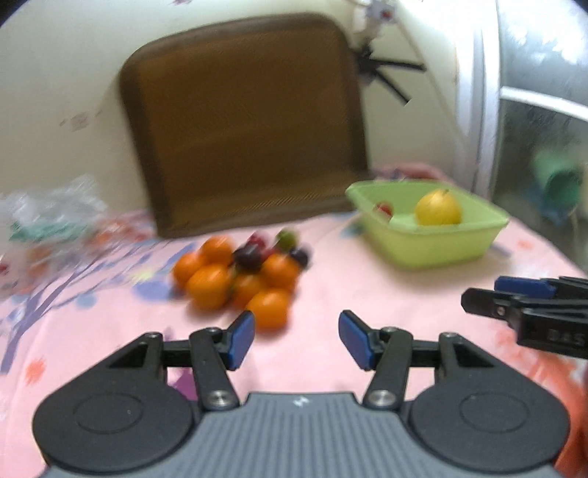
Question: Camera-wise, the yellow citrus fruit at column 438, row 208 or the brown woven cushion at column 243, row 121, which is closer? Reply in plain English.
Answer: Between the yellow citrus fruit at column 438, row 208 and the brown woven cushion at column 243, row 121, the one that comes first in depth is the yellow citrus fruit.

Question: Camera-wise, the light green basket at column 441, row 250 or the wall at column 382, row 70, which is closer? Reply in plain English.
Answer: Between the light green basket at column 441, row 250 and the wall at column 382, row 70, the one that comes first in depth is the light green basket.

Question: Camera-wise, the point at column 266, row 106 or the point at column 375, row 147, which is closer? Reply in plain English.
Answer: Between the point at column 266, row 106 and the point at column 375, row 147, the one that comes first in depth is the point at column 266, row 106.

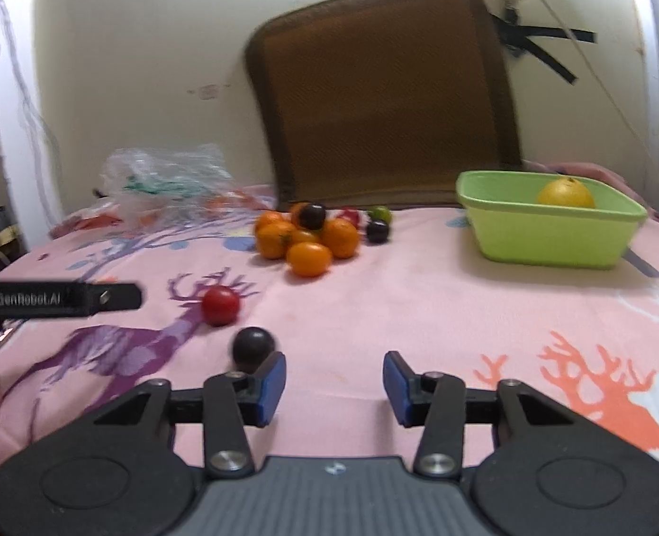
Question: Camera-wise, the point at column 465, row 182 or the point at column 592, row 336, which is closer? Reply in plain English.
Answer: Between the point at column 465, row 182 and the point at column 592, row 336, the one that comes first in depth is the point at column 592, row 336.

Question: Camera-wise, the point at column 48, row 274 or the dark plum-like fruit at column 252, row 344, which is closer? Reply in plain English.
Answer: Between the point at column 48, row 274 and the dark plum-like fruit at column 252, row 344, the one that comes first in depth is the dark plum-like fruit at column 252, row 344.

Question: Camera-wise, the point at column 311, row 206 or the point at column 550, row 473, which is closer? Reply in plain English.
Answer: Between the point at column 311, row 206 and the point at column 550, row 473, the one that comes first in depth is the point at column 550, row 473.

